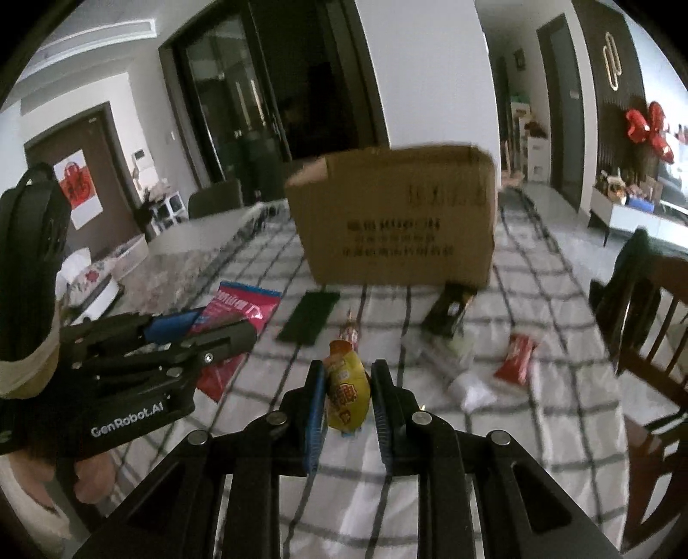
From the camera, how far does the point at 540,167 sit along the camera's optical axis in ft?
7.754

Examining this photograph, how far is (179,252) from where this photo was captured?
682 mm

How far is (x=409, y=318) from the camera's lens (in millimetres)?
285

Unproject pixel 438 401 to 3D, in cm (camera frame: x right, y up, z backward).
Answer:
(7.6, -8.9, -20.2)

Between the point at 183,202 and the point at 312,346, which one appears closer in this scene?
the point at 312,346

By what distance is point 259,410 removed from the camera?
229mm

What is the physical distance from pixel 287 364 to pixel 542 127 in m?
3.866

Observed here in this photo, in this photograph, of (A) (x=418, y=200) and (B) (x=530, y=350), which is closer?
(B) (x=530, y=350)

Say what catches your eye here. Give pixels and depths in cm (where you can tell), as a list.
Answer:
- small red packet (516,359): 19.2 cm
- wooden chair (672,281)
- dark green flat packet (310,318): 30.8 cm
- yellow snack pouch (347,396): 10.5 cm
- small foil-wrapped sweet (349,331): 27.0 cm
- dark brown packet (449,310): 26.2 cm

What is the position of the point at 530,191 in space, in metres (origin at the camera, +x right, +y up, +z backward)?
(2.030, 1.161, -2.282)

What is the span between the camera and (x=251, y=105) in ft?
4.474

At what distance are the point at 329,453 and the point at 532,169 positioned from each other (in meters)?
3.656

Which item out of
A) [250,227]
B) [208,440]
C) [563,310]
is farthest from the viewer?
[250,227]

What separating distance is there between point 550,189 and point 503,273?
319.1cm

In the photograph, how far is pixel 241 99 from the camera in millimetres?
1346

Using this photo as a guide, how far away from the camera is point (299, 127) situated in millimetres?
1454

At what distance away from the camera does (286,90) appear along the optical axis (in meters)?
1.285

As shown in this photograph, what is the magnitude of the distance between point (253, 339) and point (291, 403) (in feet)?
0.229
